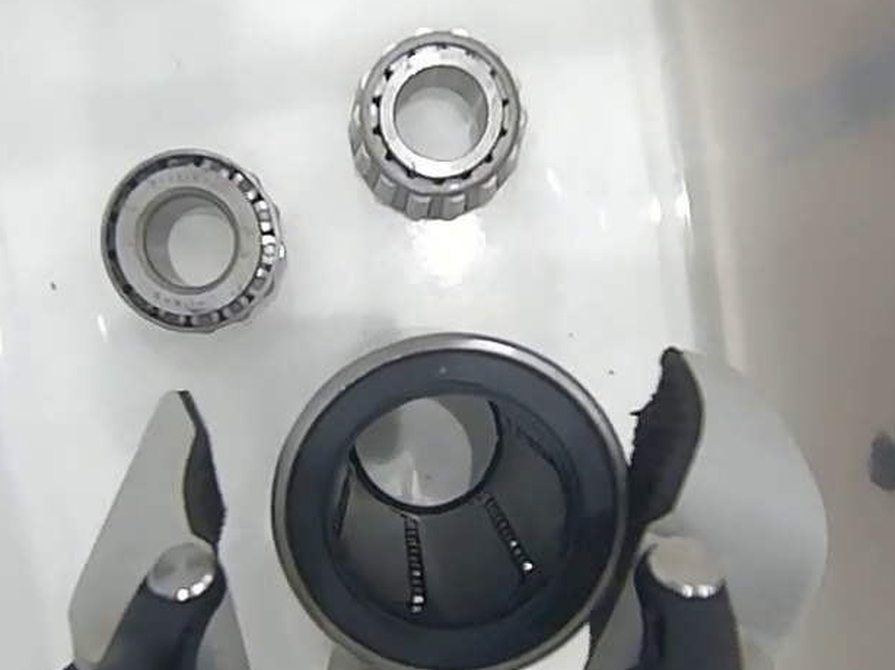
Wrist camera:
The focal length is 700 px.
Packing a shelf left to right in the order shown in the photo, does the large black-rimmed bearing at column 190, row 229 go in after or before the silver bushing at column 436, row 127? Before
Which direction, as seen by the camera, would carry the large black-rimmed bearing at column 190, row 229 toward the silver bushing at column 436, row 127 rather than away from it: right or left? Right
